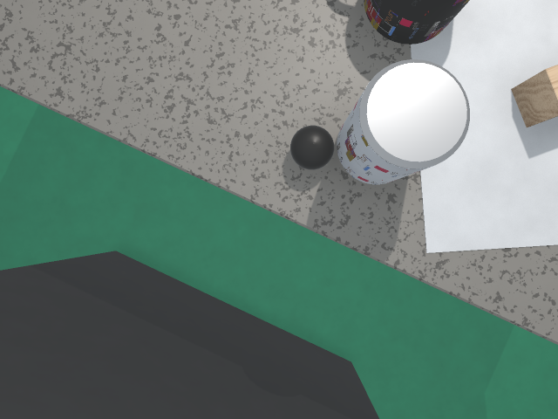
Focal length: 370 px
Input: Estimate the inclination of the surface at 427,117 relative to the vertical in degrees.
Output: 90
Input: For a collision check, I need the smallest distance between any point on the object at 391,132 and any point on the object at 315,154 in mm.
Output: 5
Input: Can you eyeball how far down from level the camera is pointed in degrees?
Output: 88
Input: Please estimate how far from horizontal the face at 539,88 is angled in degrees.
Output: 90
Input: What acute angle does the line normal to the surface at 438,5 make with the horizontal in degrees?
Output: 1
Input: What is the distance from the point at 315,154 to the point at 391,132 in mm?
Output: 85
